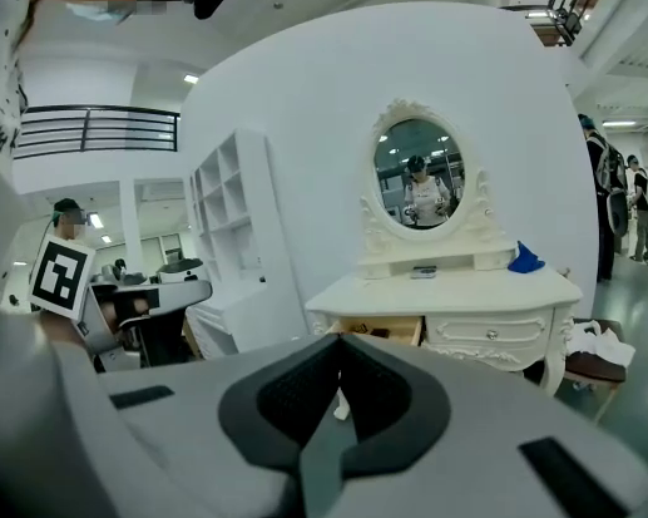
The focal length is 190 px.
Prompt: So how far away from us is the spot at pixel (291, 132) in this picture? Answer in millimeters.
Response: 1150 mm

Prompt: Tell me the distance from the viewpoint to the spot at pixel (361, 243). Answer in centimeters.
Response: 107.3 cm

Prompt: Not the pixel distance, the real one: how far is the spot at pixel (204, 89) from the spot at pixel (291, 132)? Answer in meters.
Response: 2.055 m

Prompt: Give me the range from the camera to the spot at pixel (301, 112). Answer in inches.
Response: 41.6 in

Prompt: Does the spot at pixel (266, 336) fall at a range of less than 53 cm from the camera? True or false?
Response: false

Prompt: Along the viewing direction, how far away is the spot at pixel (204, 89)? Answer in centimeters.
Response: 175.9 cm

